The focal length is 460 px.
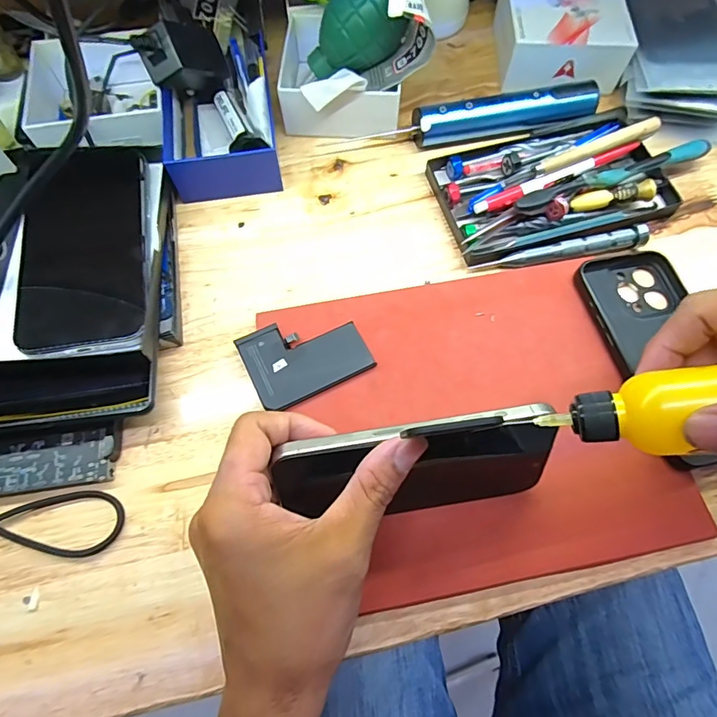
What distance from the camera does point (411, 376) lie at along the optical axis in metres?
0.302

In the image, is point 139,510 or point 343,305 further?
point 343,305

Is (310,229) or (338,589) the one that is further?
(310,229)

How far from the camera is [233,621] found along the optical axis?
0.189m

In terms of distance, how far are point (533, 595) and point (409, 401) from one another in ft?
0.423

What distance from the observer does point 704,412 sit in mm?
174

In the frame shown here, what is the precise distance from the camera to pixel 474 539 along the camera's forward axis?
0.868ft

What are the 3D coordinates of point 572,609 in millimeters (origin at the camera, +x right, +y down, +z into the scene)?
(189, 221, 406)

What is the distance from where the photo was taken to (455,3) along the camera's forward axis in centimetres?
42.5

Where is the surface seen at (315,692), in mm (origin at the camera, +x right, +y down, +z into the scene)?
(-17, 134, 185)

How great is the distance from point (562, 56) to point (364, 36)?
174 millimetres

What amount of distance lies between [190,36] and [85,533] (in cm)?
37.0

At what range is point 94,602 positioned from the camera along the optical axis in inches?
10.10

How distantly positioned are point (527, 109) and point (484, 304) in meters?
0.183

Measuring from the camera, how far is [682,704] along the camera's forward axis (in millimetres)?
356

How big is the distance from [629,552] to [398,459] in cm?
16.4

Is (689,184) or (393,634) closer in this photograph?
(393,634)

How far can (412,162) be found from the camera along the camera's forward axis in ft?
1.269

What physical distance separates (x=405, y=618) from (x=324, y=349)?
0.165 m

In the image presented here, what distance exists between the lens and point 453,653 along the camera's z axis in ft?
3.165

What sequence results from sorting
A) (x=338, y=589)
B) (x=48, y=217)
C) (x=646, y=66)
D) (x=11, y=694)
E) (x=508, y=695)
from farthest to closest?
(x=508, y=695), (x=646, y=66), (x=48, y=217), (x=11, y=694), (x=338, y=589)

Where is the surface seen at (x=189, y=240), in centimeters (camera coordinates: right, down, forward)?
(-13.0, -9.1, 35.6)

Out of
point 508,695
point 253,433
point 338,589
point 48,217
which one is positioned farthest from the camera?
point 508,695
